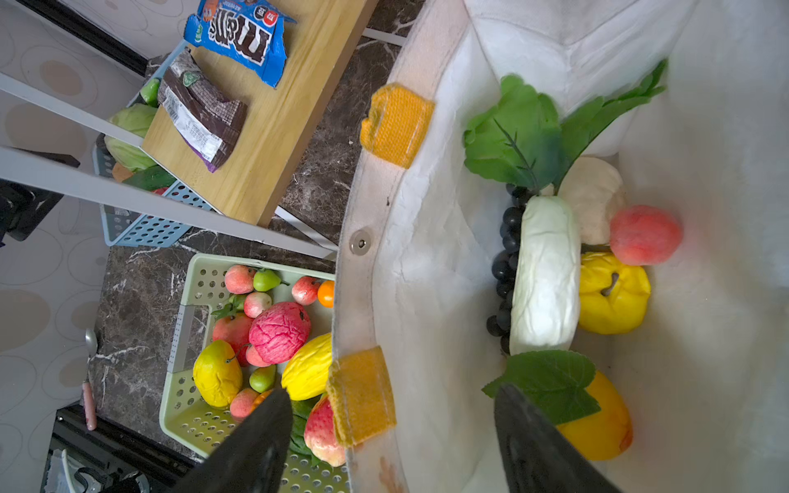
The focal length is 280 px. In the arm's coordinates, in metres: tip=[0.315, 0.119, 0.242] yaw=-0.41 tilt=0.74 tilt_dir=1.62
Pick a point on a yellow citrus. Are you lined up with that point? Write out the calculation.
Yellow citrus: pixel (612, 295)
Where the gripper would land if lowered straight down: (459, 339)
Error right in the picture ~ 0.117 m
Error up in the picture ~ 0.035 m
Picture right, in the arm's axes = (cos(yaw), sin(yaw)) = (cos(-0.41), sin(-0.41)) = (0.917, -0.399)
Picture up, in the arm's axes = (-sin(yaw), cos(yaw)) = (0.399, 0.917)
Move = error right * picture right + error up * picture up = 0.117 * (0.917, -0.399) + 0.035 * (0.399, 0.917) = (0.121, -0.015) m
Target = tip + move = (0.315, 0.119) + (0.121, -0.015) = (0.436, 0.104) m
Length of the move = sqrt(0.121**2 + (-0.015)**2) = 0.122 m
Lined up (within 0.02 m)? 0.122 >= 0.02, so no
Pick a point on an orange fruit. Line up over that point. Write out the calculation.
Orange fruit: pixel (598, 422)
Where the gripper would land if lowered straight down: (459, 339)
Error right in the picture ~ 0.095 m
Error up in the picture ~ -0.049 m
Picture right, in the arm's axes = (cos(yaw), sin(yaw)) = (cos(-0.41), sin(-0.41)) = (0.917, -0.399)
Picture up, in the arm's axes = (-sin(yaw), cos(yaw)) = (0.399, 0.917)
Move = error right * picture right + error up * picture up = 0.095 * (0.917, -0.399) + (-0.049) * (0.399, 0.917) = (0.068, -0.083) m
Target = tip + move = (0.315, 0.119) + (0.068, -0.083) = (0.383, 0.036) m
Length of the move = sqrt(0.068**2 + (-0.083)**2) = 0.107 m
Lined up already (within 0.02 m)? 0.107 >= 0.02, so no
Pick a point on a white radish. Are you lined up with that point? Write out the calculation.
White radish: pixel (543, 272)
Where the gripper would land if lowered straight down: (459, 339)
Error right in the picture ~ 0.065 m
Error up in the picture ~ 0.049 m
Picture right, in the arm's axes = (cos(yaw), sin(yaw)) = (cos(-0.41), sin(-0.41)) = (0.917, -0.399)
Picture up, in the arm's axes = (-sin(yaw), cos(yaw)) = (0.399, 0.917)
Move = error right * picture right + error up * picture up = 0.065 * (0.917, -0.399) + 0.049 * (0.399, 0.917) = (0.079, 0.019) m
Target = tip + move = (0.315, 0.119) + (0.079, 0.019) = (0.394, 0.138) m
Length of the move = sqrt(0.079**2 + 0.019**2) = 0.081 m
Lined up (within 0.02 m)? 0.081 >= 0.02, so no
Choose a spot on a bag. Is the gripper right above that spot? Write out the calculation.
Bag: pixel (426, 255)
Where the gripper would land if lowered straight down: (459, 339)
Error right in the picture ~ -0.013 m
Error up in the picture ~ 0.063 m
Picture right, in the arm's axes = (cos(yaw), sin(yaw)) = (cos(-0.41), sin(-0.41)) = (0.917, -0.399)
Picture up, in the arm's axes = (-sin(yaw), cos(yaw)) = (0.399, 0.917)
Move = error right * picture right + error up * picture up = -0.013 * (0.917, -0.399) + 0.063 * (0.399, 0.917) = (0.013, 0.063) m
Target = tip + move = (0.315, 0.119) + (0.013, 0.063) = (0.328, 0.182) m
Length of the move = sqrt(0.013**2 + 0.063**2) = 0.064 m
Lined up (within 0.02 m)? 0.064 >= 0.02, so no
